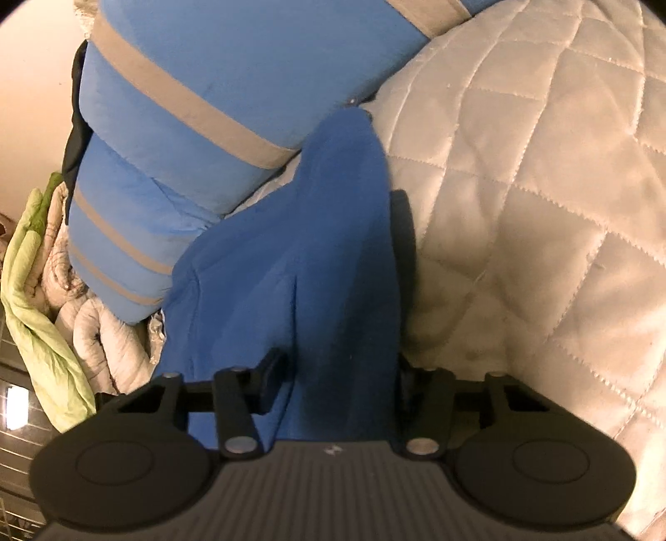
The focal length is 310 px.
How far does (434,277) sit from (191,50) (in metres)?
0.26

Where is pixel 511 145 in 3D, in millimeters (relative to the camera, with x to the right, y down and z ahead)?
(78, -60, 109)

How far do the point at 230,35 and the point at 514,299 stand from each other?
0.26 m

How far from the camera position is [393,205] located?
5.88 inches

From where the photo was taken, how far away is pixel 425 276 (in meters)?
0.15

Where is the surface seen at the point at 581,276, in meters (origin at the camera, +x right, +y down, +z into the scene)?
(0.087, -0.003, 0.083)

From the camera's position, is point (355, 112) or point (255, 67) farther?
point (255, 67)

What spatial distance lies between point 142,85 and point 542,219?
34.9cm

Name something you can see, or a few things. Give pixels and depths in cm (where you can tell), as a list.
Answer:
- lit lamp (16,406)
- pale padded blanket (96,324): 68.9 cm
- pillows (216,104): 24.1 cm
- quilt (520,187): 10.6 cm
- light green cloth (43,341)

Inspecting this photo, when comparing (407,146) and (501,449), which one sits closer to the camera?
(501,449)

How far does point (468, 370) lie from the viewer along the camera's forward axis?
0.386ft

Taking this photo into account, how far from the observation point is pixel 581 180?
8.5 centimetres

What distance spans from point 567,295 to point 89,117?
0.51 metres

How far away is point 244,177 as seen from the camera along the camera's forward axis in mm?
331

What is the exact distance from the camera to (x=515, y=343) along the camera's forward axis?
0.335 feet

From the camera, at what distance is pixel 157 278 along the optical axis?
1.884 feet

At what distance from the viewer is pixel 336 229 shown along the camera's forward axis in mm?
145

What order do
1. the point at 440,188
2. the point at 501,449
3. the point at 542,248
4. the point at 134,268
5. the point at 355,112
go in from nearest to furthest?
the point at 501,449, the point at 542,248, the point at 440,188, the point at 355,112, the point at 134,268
